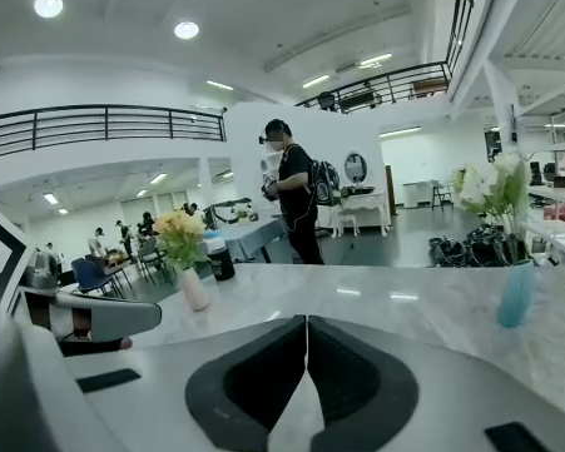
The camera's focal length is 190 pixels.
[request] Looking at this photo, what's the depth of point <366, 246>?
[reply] Looks like 2.64m.
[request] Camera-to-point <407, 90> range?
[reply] Roughly 3.38m.
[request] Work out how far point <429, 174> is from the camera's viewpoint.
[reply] 3.90m, roughly.
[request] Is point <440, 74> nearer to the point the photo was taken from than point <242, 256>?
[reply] no
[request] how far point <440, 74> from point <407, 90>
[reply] Around 0.98m, point to point.
